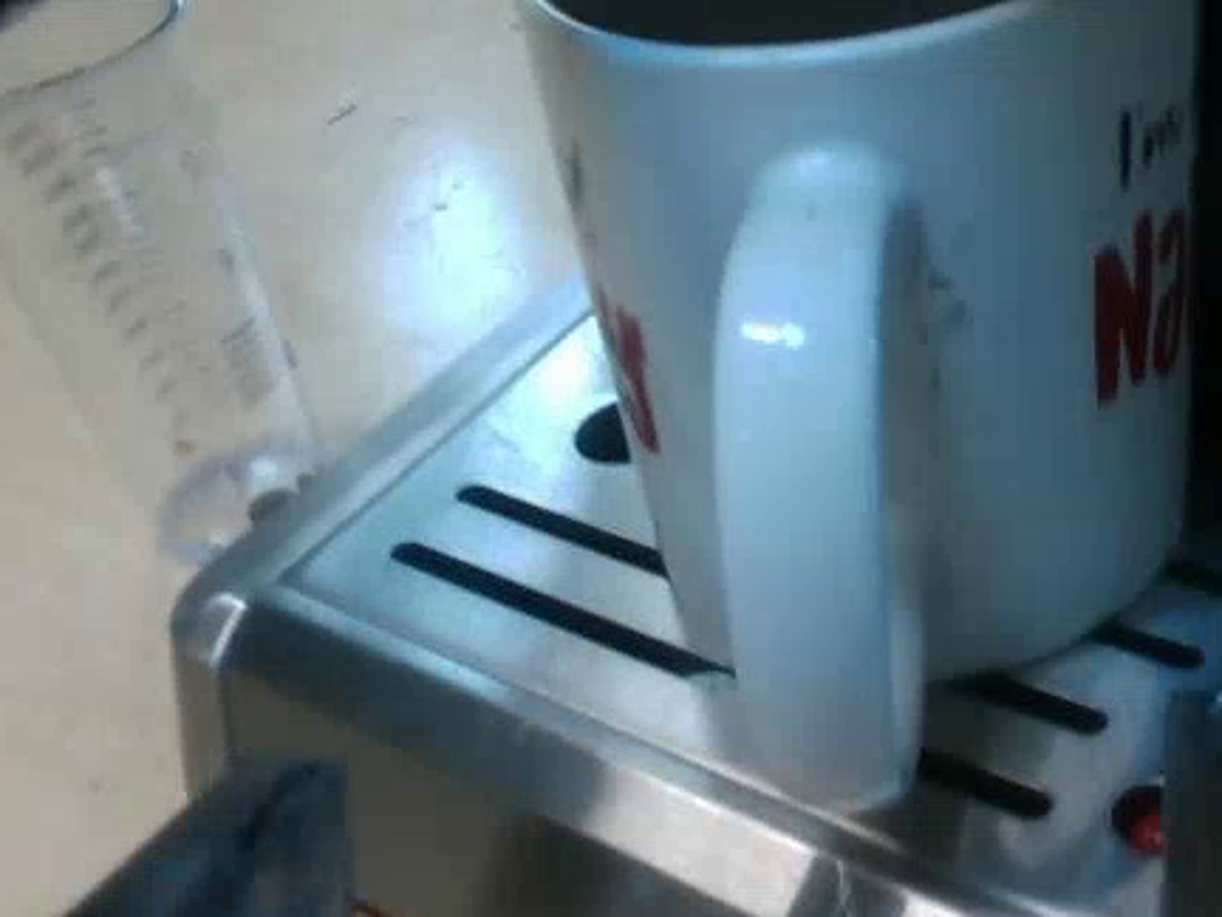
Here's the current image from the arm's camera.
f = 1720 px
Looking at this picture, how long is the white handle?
I make the white handle about 72 millimetres.

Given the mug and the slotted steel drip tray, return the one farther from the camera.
Probably the slotted steel drip tray.

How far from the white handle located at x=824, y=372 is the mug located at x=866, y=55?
Around 35 millimetres, point to point.

